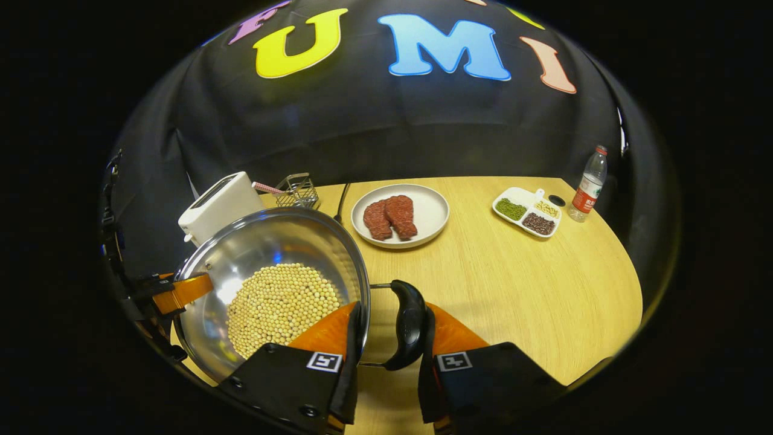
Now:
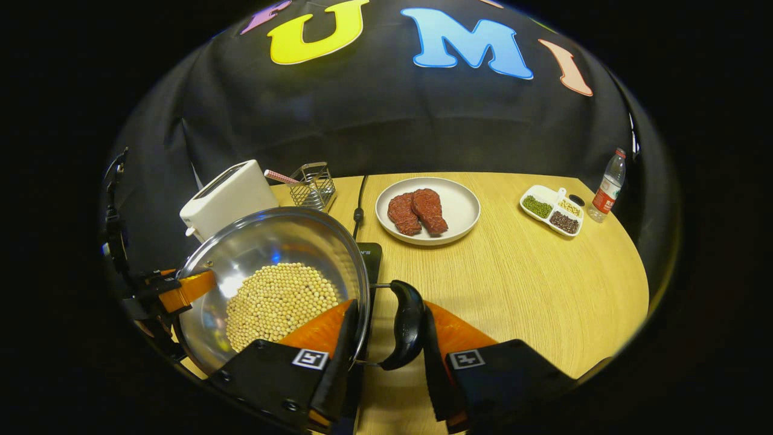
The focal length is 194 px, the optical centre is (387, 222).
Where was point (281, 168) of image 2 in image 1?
[268, 179]
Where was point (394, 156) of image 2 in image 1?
[373, 164]
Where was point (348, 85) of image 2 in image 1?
[328, 97]
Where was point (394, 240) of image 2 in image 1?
[367, 244]
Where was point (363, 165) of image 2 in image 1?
[343, 174]
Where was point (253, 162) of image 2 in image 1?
[243, 173]
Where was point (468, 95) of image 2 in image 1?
[443, 101]
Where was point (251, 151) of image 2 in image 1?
[241, 162]
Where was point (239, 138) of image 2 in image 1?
[230, 149]
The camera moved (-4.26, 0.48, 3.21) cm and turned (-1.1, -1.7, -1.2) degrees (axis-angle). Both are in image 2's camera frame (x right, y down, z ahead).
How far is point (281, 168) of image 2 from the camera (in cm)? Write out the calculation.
Match in image 1: (268, 179)
Lens distortion: too large to triangulate
Depth by eye ≈ 58.6 cm
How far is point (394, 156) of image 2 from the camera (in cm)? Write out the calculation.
Match in image 1: (373, 164)
Lens distortion: too large to triangulate
Depth by eye ≈ 54.7 cm
